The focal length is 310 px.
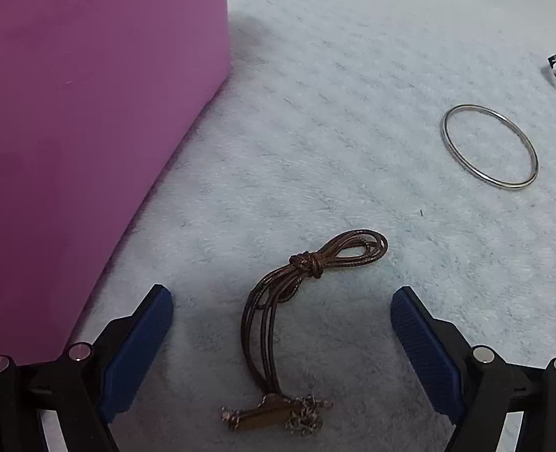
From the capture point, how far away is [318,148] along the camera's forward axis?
0.511ft

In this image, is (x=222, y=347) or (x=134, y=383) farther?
(x=222, y=347)

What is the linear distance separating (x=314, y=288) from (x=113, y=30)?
0.120 meters

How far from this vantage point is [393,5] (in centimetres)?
25.9

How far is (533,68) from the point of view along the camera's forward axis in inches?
7.98

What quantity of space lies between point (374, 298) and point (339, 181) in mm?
58

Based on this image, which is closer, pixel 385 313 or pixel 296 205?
pixel 385 313

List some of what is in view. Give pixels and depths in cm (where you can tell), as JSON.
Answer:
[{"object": "cord necklace", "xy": [307, 264]}, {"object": "purple box", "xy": [43, 94], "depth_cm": 6.3}]

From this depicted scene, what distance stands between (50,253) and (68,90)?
2.14 inches

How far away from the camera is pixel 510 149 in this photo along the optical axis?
15.1cm

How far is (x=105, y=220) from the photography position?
11.4cm

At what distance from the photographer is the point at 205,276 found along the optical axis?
0.405ft

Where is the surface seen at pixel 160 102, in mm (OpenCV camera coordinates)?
(-54, -55, 126)

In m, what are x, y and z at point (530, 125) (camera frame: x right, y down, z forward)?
(0.183, -0.069, 0.162)

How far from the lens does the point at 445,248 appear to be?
12.3cm

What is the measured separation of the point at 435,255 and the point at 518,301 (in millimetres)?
48

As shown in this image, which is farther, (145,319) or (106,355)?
(145,319)

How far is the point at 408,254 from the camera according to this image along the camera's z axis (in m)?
0.123
